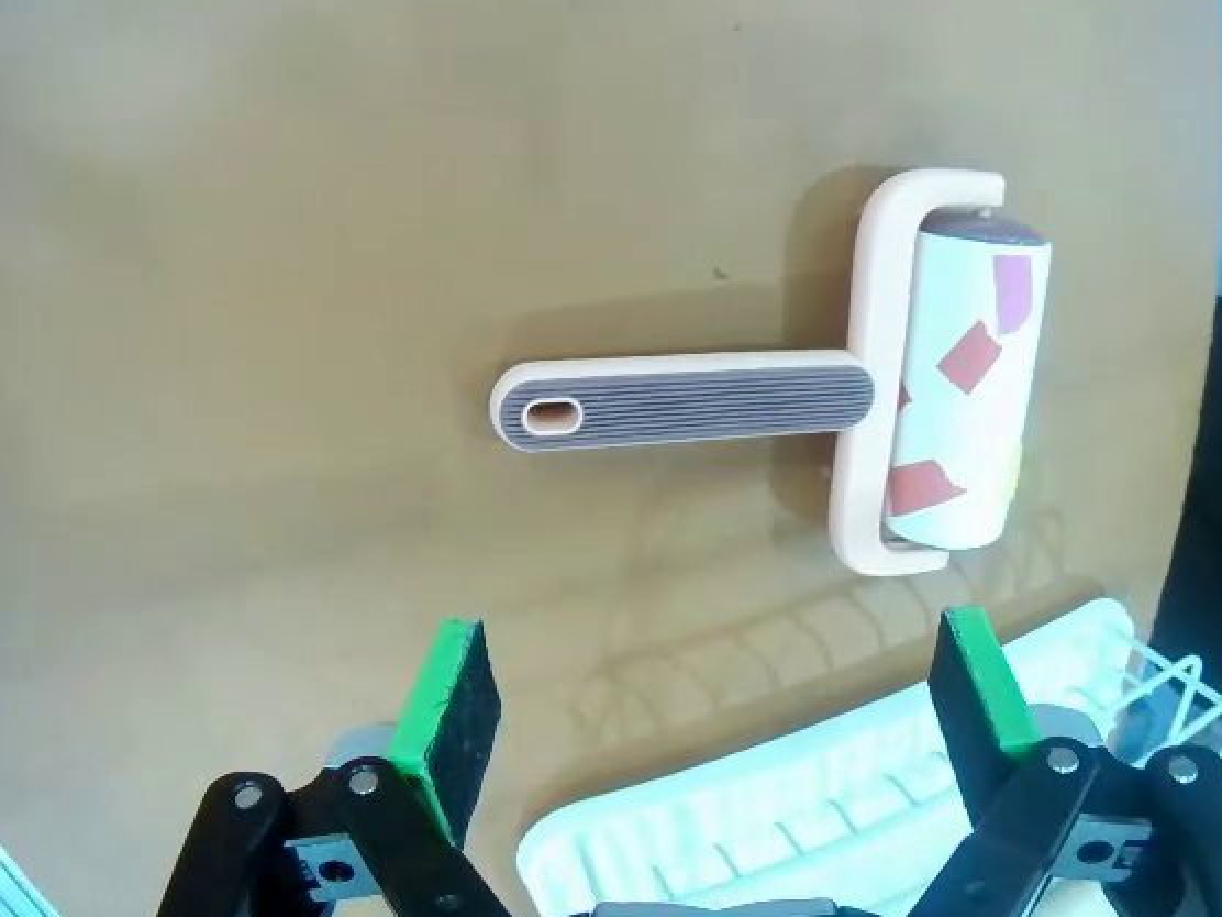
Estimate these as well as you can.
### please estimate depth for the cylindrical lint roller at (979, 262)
Roughly 221 millimeters.

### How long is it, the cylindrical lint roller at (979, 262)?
Roughly 107 millimeters.

